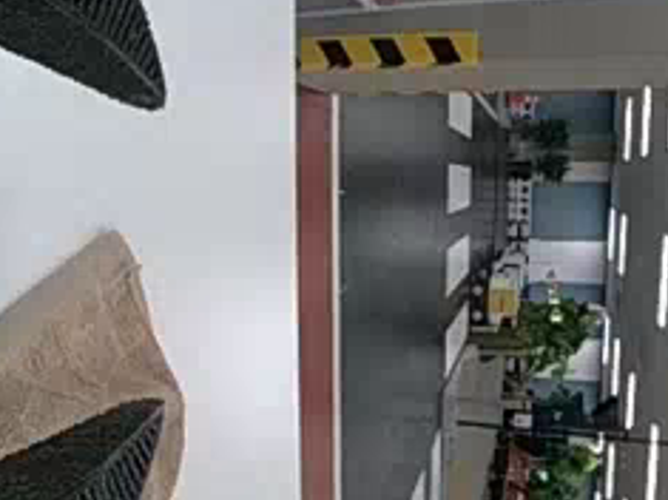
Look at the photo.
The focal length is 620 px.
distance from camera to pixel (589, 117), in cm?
922.2

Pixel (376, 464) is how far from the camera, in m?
4.037

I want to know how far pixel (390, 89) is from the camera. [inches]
105.9

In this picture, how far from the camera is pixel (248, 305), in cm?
51.3

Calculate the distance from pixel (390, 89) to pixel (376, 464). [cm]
251.0

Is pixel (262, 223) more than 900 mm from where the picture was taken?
No

